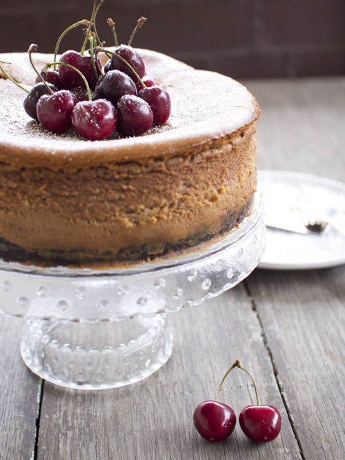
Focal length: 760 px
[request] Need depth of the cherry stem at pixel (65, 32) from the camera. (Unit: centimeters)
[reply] About 45.3 centimeters
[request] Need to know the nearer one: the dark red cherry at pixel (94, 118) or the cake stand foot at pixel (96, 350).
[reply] The dark red cherry
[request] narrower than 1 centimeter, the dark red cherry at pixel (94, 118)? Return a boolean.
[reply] False
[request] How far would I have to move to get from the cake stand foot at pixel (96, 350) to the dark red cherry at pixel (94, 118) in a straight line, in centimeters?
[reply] About 18.1 centimeters
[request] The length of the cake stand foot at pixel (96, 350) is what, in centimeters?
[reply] About 10.4 centimeters
